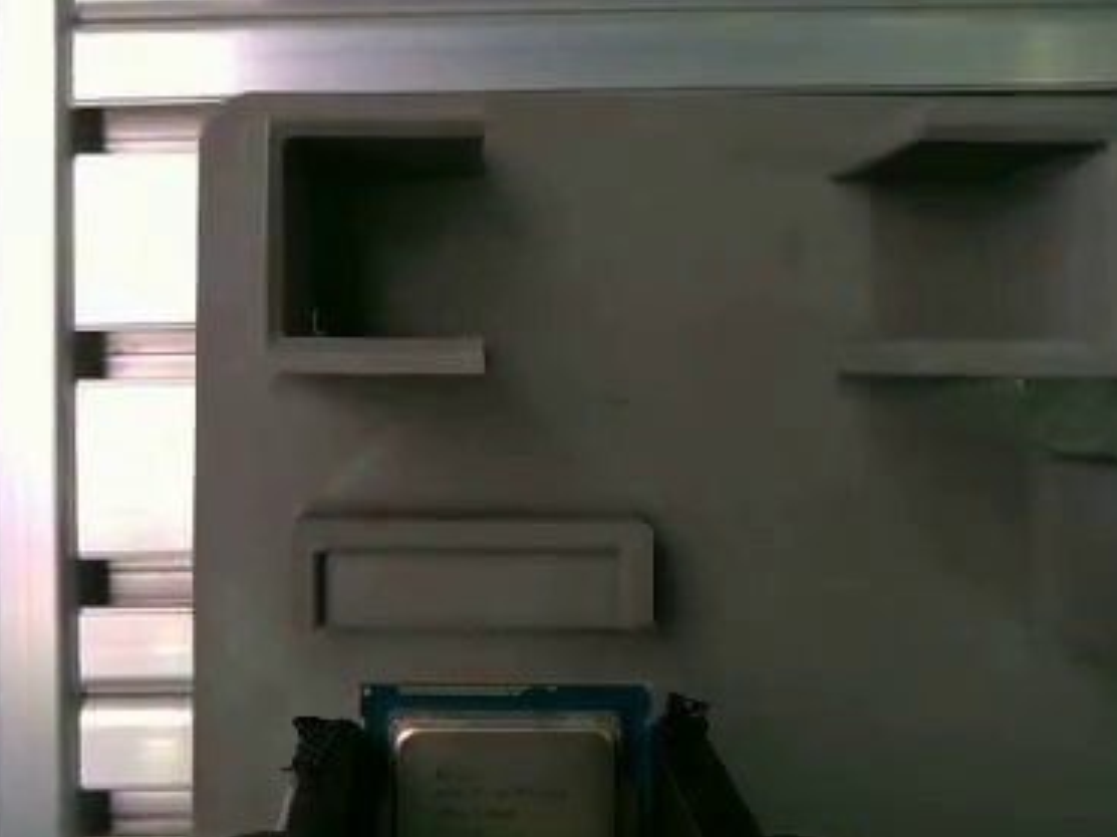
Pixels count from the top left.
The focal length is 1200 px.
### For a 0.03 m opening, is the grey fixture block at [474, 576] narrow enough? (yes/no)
yes

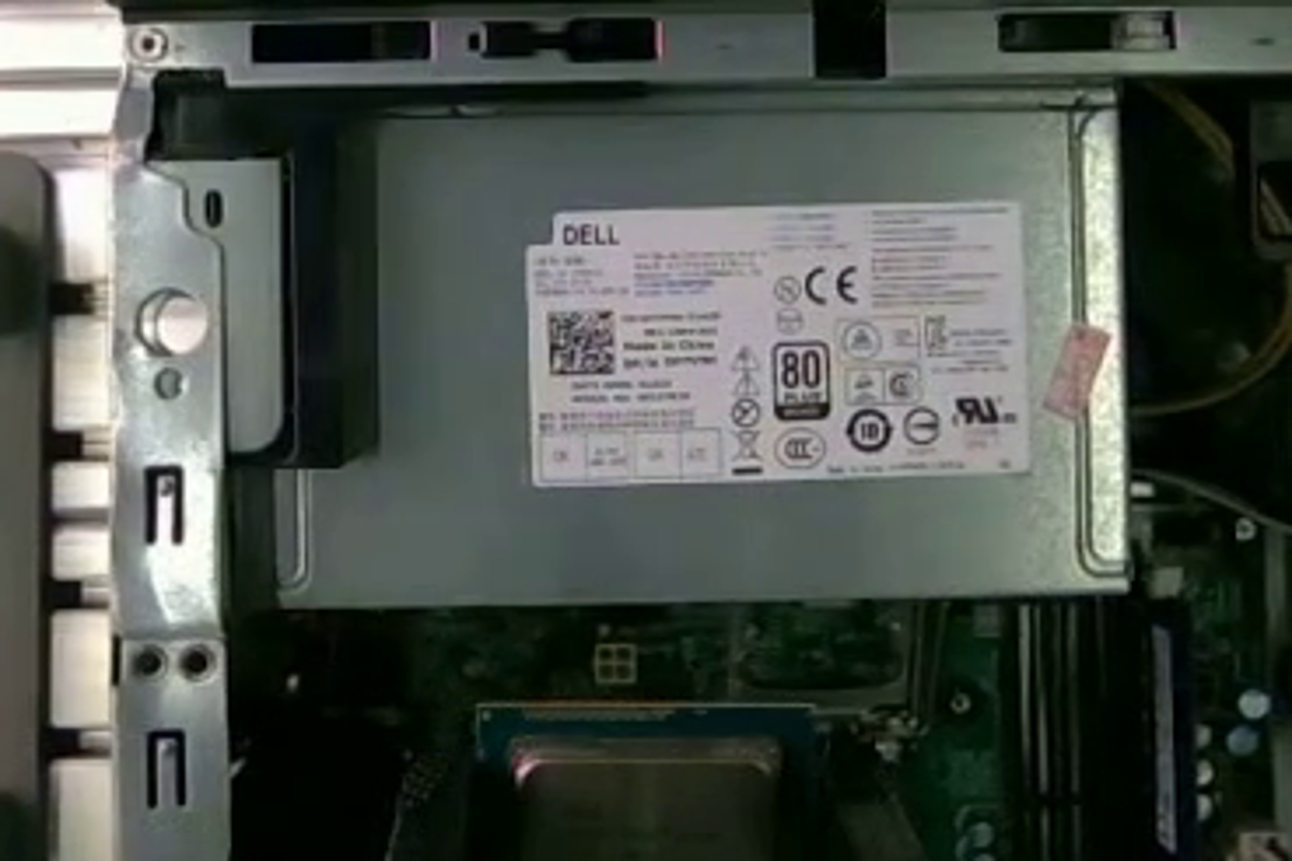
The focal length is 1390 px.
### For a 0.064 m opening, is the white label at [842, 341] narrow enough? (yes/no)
yes

